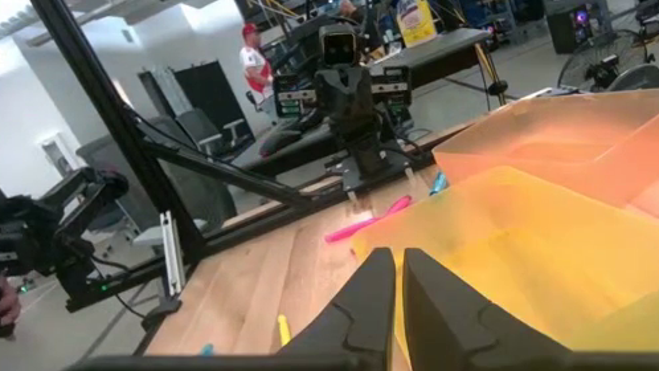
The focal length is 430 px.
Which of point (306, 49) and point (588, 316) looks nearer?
point (588, 316)

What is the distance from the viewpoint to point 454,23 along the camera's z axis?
4.251 feet

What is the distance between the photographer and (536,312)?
0.332 metres

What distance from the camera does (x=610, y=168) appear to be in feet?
1.273

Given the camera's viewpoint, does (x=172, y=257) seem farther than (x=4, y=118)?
No

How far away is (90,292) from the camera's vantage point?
839 mm

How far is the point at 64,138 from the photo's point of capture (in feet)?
12.535

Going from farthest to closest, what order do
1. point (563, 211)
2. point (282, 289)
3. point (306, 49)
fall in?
point (306, 49) > point (282, 289) > point (563, 211)

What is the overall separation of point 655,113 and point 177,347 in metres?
0.632

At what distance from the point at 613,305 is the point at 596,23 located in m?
5.266

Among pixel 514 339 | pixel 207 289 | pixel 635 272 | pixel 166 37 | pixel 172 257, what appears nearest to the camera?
pixel 514 339

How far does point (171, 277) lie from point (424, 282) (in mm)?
710

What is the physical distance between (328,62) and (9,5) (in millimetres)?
4143

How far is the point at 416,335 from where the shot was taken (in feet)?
0.276

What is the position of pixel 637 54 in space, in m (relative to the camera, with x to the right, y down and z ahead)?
(2.044, -0.867, 2.706)

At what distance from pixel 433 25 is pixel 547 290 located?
1164mm

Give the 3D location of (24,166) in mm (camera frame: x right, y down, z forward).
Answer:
(-2514, -157, 3698)

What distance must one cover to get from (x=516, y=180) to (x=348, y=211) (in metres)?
0.337

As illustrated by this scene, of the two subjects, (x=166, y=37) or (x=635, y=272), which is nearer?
(x=635, y=272)

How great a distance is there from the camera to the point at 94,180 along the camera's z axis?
2.688ft

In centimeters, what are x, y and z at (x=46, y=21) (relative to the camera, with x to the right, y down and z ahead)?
(-41.6, -24.2, 66.3)

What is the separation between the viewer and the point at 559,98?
1.956ft

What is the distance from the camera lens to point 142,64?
4503mm
